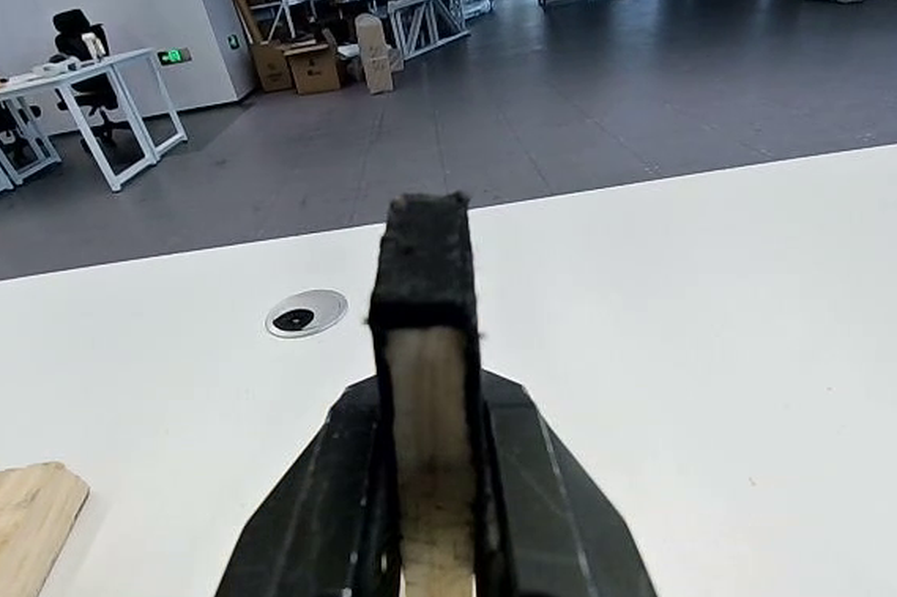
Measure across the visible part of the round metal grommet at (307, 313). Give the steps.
Physical size ≈ 5.8 cm
Edges: (267, 327), (346, 300)
Apparent size = √((346 - 267)² + (327 - 300)²) = 83 px
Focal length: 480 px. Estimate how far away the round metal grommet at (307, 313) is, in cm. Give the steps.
Distance from the camera = focal length × physical size / apparent size = 480 × 5.8 / 83 = 33.5 cm
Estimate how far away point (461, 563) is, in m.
0.08
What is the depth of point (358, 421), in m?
0.07
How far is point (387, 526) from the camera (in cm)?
6.5
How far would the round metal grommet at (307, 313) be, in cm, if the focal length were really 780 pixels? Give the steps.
Distance from the camera = focal length × physical size / apparent size = 780 × 5.8 / 83 = 54.5 cm
